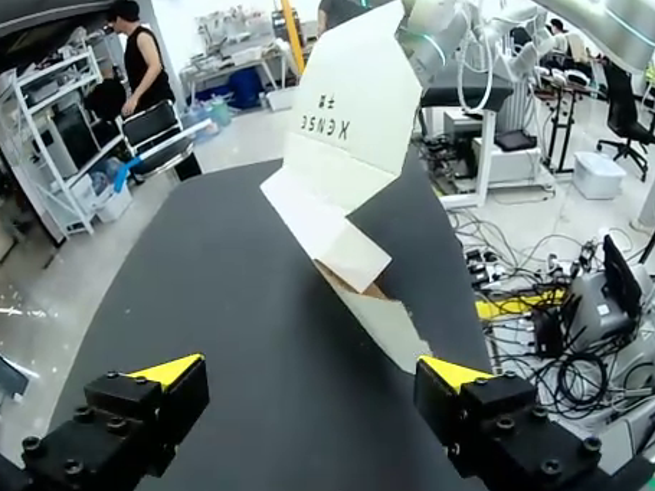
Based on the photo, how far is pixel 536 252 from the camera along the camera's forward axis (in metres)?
1.348

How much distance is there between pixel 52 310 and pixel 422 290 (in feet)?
8.804

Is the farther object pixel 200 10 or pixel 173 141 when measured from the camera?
pixel 200 10

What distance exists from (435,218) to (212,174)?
2.036ft

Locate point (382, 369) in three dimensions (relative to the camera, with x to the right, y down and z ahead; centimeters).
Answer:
(6.6, 14.5, 33.4)

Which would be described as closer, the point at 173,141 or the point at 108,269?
the point at 173,141

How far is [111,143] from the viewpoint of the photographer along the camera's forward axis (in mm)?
2667

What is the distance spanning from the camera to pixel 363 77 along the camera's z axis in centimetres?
20.2

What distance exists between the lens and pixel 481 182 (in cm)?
156.1

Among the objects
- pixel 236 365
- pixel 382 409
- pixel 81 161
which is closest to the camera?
pixel 382 409

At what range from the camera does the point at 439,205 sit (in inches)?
21.29

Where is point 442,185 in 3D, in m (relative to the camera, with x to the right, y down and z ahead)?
(0.724, -0.380, 1.792)

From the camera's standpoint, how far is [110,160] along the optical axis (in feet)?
8.865

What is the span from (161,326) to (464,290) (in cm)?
47.0

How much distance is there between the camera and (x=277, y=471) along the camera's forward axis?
0.847 feet

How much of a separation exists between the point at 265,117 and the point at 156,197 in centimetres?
187.6

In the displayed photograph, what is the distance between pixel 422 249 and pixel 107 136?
379.3cm

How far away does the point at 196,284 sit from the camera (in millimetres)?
494

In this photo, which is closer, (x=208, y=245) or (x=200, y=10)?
(x=208, y=245)

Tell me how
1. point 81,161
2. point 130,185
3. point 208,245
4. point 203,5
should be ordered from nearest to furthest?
point 208,245, point 81,161, point 130,185, point 203,5

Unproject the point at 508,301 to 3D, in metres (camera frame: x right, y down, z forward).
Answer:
(0.770, 0.232, 1.110)

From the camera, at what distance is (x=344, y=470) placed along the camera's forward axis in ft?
0.827

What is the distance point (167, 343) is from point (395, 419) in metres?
0.345
